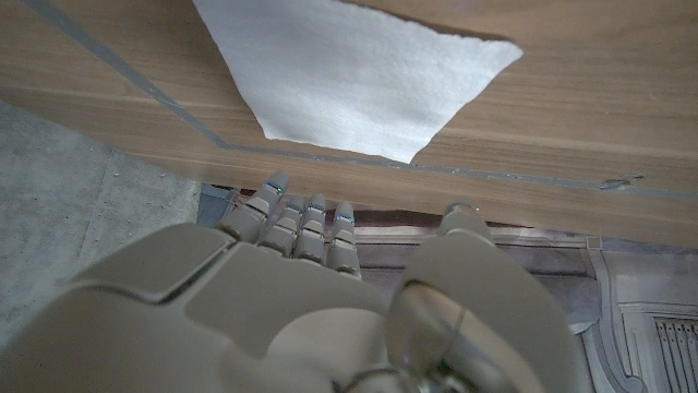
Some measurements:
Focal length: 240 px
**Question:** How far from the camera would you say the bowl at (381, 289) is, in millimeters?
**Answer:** I can't find the bowl in this picture.

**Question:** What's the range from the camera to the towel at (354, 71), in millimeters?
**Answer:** 141 millimetres

